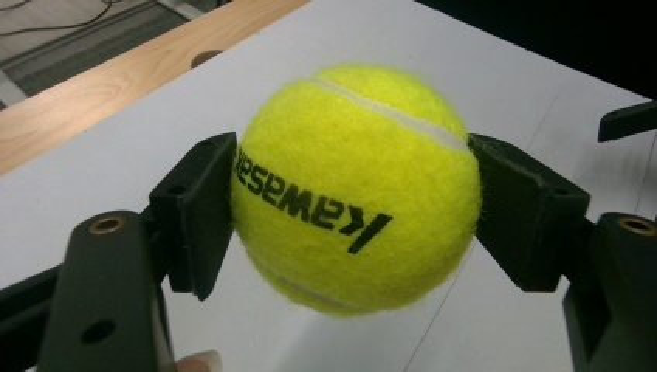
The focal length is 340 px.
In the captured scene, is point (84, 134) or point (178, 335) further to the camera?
point (84, 134)

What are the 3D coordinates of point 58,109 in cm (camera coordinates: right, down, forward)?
(-25.8, -7.4, 31.9)

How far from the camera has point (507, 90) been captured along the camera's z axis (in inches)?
13.87

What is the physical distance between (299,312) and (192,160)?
0.468ft

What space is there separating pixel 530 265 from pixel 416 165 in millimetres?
38

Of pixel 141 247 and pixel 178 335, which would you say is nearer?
pixel 141 247

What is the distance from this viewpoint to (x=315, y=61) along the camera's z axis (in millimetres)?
355

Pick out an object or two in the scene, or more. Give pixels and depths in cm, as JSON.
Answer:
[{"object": "ball", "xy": [357, 186], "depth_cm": 7.8}]

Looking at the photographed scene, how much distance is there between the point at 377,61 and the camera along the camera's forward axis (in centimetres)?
36.3

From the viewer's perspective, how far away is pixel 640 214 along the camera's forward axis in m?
0.271

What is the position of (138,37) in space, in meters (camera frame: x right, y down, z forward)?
(-0.856, -0.669, 1.506)

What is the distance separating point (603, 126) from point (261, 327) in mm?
291

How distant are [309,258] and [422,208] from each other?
31 millimetres

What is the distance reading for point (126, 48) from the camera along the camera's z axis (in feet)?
4.775

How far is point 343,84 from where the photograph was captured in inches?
3.41

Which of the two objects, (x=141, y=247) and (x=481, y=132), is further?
(x=481, y=132)

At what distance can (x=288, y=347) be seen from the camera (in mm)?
193

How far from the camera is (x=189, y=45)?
1.278ft
